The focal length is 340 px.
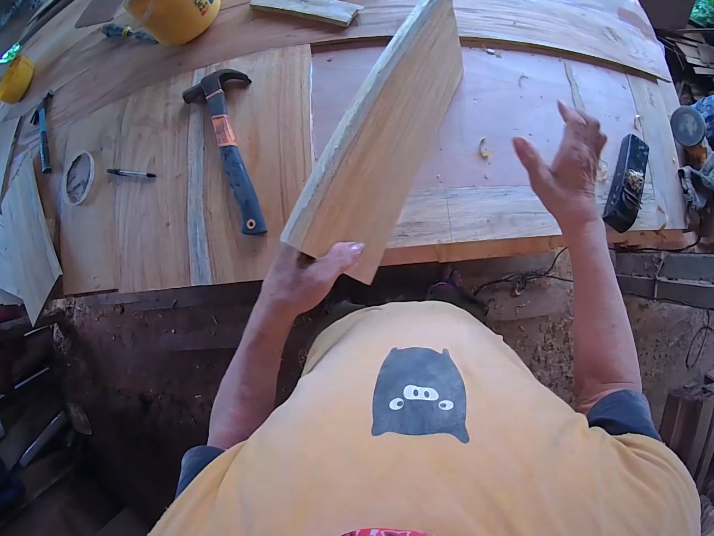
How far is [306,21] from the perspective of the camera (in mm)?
513

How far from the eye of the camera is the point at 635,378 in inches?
11.29

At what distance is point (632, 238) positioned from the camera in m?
0.521

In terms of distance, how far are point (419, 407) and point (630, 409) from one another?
0.200 metres

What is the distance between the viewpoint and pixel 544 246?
539 mm

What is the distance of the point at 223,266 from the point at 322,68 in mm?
388

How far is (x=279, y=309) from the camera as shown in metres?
0.339

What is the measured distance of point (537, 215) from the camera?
520 mm

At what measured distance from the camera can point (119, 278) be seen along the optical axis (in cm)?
54.9

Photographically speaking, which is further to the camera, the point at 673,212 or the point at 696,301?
the point at 696,301

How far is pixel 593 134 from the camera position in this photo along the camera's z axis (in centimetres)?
30.4

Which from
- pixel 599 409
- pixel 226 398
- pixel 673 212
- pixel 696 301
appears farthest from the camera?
pixel 696 301

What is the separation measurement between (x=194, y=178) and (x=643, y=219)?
87.4cm

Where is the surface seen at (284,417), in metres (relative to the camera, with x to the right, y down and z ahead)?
(-0.065, 0.127, 0.265)

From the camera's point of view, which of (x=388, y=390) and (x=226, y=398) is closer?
(x=388, y=390)

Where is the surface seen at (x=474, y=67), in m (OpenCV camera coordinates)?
(0.206, -0.375, 0.516)

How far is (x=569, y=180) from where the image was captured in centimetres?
31.5

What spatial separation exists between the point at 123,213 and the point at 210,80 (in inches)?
11.90

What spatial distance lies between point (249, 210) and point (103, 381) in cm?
166.5

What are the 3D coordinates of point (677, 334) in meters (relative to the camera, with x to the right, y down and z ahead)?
(1.803, 0.386, 1.226)

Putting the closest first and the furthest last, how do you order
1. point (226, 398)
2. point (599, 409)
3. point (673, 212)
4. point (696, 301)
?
point (599, 409), point (226, 398), point (673, 212), point (696, 301)

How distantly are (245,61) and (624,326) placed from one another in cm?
73.6

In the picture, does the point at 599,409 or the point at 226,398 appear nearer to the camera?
the point at 599,409
